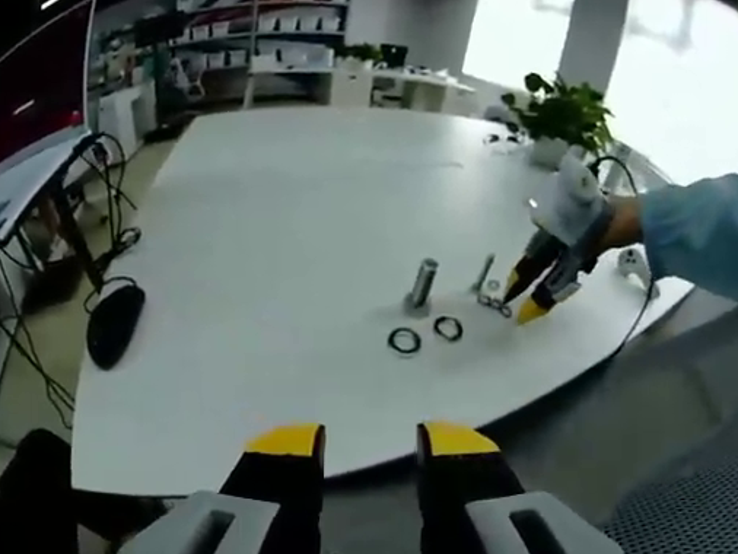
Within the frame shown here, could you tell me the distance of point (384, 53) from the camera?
10.669ft

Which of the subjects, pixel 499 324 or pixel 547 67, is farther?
pixel 547 67

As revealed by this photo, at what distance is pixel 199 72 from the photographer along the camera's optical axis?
3.950 meters

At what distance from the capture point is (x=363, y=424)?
256mm

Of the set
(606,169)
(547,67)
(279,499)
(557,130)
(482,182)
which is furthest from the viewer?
(547,67)

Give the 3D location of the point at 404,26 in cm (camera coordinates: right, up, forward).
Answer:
(65.3, 453.5, 419.7)

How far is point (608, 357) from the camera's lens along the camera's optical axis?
1.117 feet

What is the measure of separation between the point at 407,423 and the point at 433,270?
0.530 ft

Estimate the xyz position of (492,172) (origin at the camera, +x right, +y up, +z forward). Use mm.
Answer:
(336, 287, 764)

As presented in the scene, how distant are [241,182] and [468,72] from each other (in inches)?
176.45

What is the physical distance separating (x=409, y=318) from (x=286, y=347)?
14.3 cm

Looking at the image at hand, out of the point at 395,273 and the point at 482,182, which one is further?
the point at 482,182

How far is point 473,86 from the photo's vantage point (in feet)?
11.899

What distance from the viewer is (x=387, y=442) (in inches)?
9.68

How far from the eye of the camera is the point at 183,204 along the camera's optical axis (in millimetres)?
484

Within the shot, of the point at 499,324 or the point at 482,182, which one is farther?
the point at 482,182

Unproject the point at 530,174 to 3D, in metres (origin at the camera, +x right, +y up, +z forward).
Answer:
(0.499, 0.323, 0.828)

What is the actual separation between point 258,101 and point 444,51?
3226 millimetres

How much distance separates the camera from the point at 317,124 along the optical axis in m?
0.893

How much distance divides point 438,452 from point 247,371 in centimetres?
24.8

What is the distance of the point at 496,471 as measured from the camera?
2.68 inches

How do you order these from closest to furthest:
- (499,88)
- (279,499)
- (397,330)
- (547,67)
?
(279,499) → (397,330) → (547,67) → (499,88)

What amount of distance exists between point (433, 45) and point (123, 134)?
483.4cm
